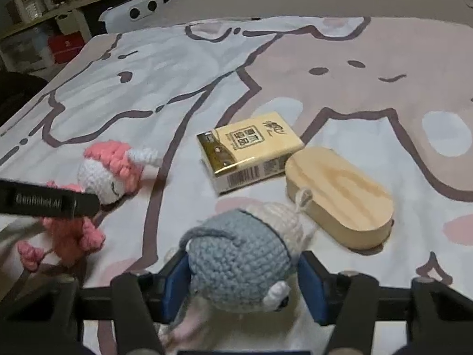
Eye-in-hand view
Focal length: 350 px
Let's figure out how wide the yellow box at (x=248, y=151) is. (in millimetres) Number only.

74

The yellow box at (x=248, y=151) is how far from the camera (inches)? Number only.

10.4

